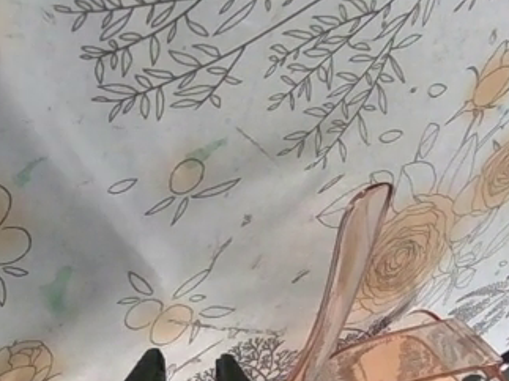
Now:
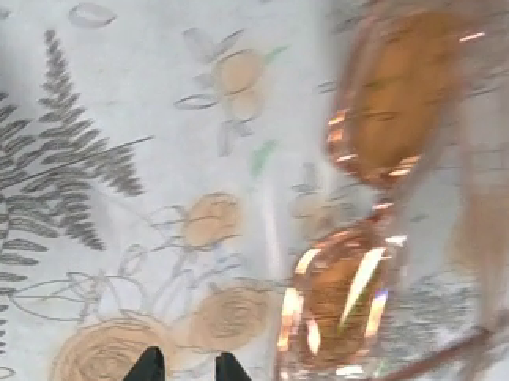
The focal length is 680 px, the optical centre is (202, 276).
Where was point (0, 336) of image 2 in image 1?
out of view
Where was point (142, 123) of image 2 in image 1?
out of view
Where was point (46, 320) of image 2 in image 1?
out of view
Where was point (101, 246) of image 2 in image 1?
out of view
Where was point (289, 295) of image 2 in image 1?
out of view
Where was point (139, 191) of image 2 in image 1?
out of view
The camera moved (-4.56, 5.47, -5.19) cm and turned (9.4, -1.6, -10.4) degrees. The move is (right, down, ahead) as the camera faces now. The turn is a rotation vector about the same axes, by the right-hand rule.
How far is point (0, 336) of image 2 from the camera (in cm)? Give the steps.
Match in image 1: out of view, so can't triangulate
Depth ≈ 19.3 cm
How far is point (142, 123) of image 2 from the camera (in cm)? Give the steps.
Match in image 1: out of view, so can't triangulate
Depth ≈ 17.4 cm
